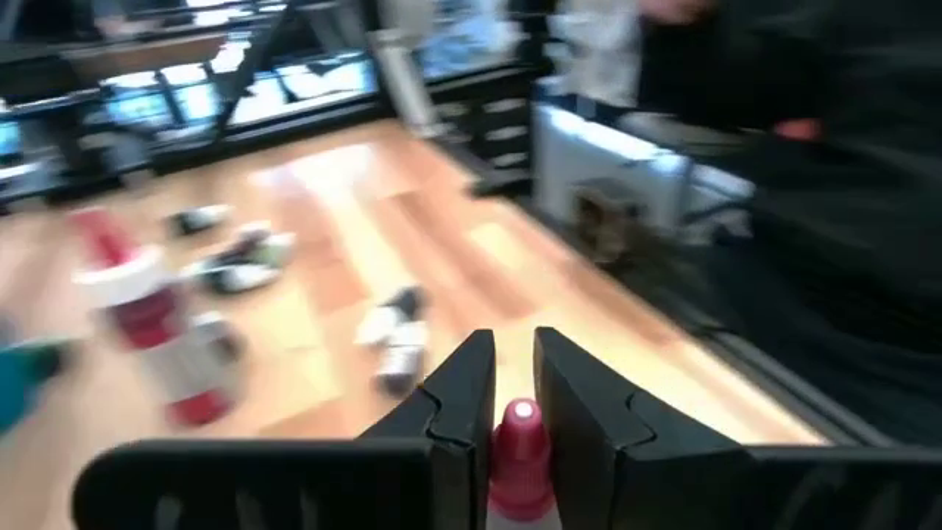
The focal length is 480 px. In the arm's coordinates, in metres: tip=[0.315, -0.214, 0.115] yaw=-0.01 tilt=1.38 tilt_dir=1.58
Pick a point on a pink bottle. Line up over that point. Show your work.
Pink bottle: at (128, 281)
Where the gripper would land: below the picture
Error right in the picture: about -0.161 m
Error up in the picture: about 0.084 m
Picture right, in the arm's axes = (cos(yaw), sin(yaw)) = (cos(-0.01), sin(-0.01)) = (1.000, -0.010)
Picture up, in the arm's axes = (-sin(yaw), cos(yaw)) = (0.010, 1.000)
Move = error right * picture right + error up * picture up = -0.161 * (1.000, -0.010) + 0.084 * (0.010, 1.000) = (-0.160, 0.086) m
Goal = tip + move = (0.315, -0.214) + (-0.160, 0.086) = (0.155, -0.128) m
Distance to move = sqrt((-0.160)^2 + 0.086^2) = 0.182 m
Lined up before the move (within 0.02 m)? 0.182 >= 0.02, so no
